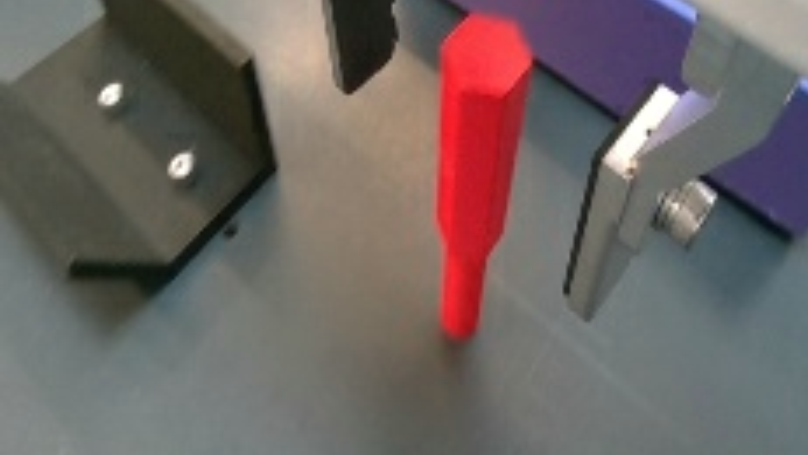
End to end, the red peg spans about 0.094 meters.
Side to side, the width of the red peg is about 0.021 meters.
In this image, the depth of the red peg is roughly 0.133 meters.
